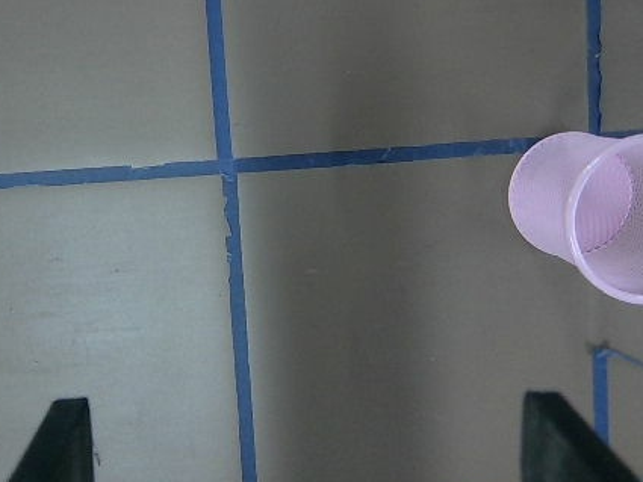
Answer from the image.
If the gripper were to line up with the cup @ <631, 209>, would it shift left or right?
right
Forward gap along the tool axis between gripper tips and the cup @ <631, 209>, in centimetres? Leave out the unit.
30.1
